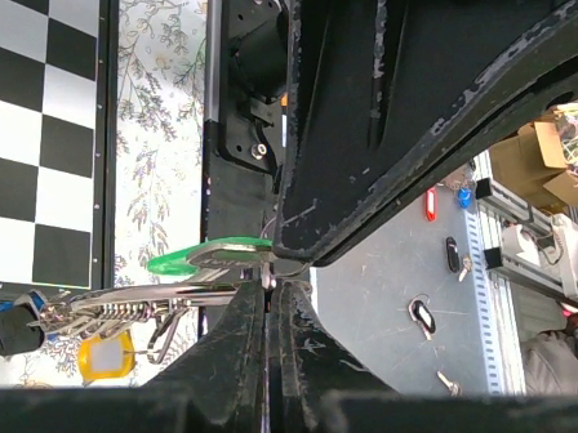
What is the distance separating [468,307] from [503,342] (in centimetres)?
10.6

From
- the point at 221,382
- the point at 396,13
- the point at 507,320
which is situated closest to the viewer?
the point at 221,382

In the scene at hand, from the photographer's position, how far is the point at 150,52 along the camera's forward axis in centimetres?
44.8

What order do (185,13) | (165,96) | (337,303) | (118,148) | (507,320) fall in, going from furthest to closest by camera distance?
(507,320) > (337,303) > (185,13) > (165,96) > (118,148)

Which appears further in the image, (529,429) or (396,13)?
(396,13)

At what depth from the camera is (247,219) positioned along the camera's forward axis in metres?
0.474

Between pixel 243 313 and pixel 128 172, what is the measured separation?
0.312 m

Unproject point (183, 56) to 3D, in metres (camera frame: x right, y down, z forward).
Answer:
(-0.090, -0.137, 0.475)

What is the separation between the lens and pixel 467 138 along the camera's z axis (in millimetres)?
137

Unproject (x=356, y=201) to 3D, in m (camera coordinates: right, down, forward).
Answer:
(0.016, -0.004, 0.135)

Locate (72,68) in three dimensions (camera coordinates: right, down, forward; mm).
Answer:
(-143, -98, 365)

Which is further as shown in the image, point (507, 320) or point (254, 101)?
point (507, 320)

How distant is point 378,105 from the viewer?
0.134 meters

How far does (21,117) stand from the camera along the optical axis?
33.0cm

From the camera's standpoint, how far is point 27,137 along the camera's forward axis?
329 mm

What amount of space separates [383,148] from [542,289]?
3.014ft

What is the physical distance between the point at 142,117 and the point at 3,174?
0.437 ft

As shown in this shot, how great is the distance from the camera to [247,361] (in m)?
0.088

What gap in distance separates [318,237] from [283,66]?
0.363 metres

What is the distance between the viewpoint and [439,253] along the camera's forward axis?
71.3 centimetres

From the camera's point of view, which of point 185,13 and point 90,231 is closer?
point 90,231

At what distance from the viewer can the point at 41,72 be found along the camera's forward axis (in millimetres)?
347

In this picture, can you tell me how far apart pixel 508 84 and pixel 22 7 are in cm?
33.2
